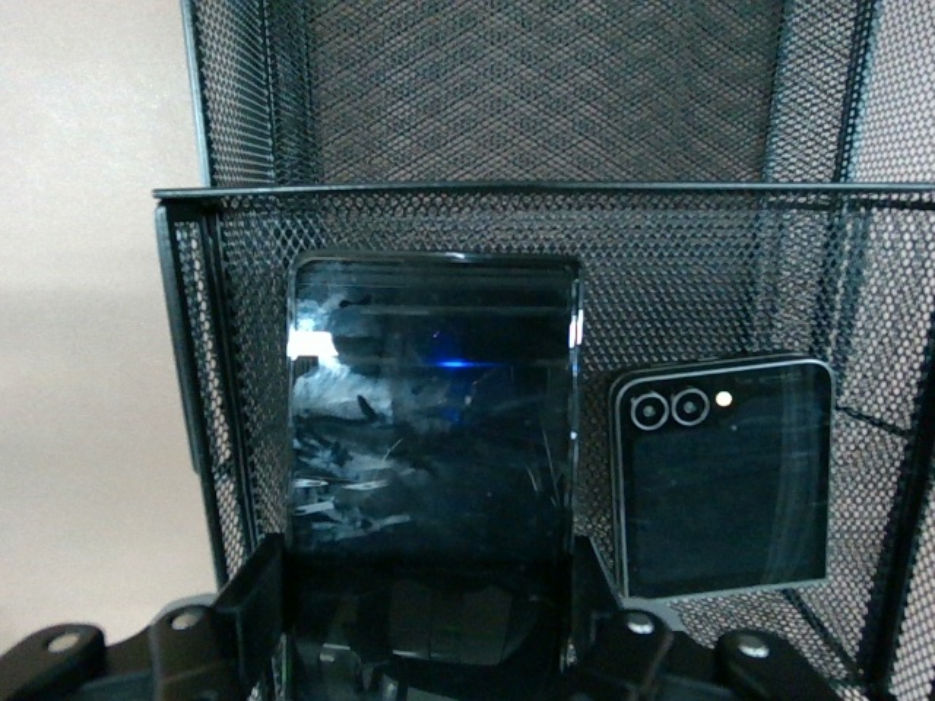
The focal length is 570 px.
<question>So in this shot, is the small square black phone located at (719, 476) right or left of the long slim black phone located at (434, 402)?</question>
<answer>right</answer>
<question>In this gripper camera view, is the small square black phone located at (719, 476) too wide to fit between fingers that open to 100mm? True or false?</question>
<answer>false</answer>
